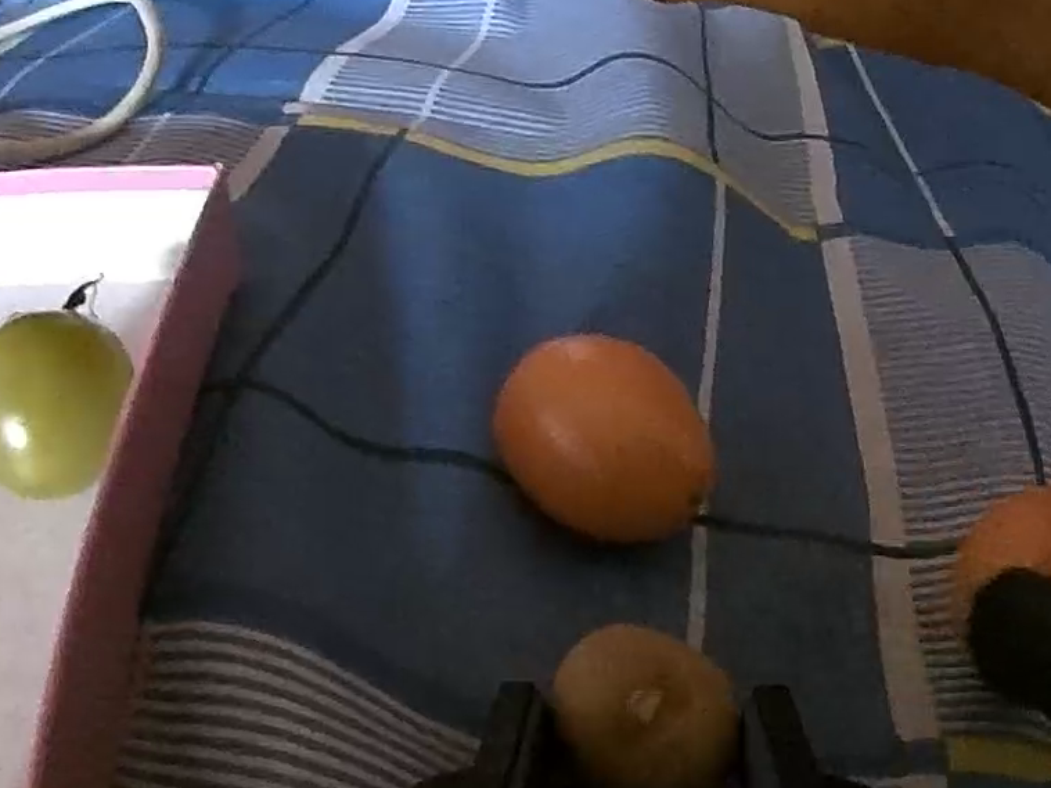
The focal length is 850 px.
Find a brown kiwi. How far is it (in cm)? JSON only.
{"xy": [644, 736], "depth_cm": 11.2}
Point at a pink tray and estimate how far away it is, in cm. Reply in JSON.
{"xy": [122, 546], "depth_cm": 11.1}
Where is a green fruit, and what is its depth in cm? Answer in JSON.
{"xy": [46, 400], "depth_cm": 11.5}
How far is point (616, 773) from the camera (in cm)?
11.2
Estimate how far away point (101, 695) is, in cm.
9.9
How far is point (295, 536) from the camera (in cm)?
13.6
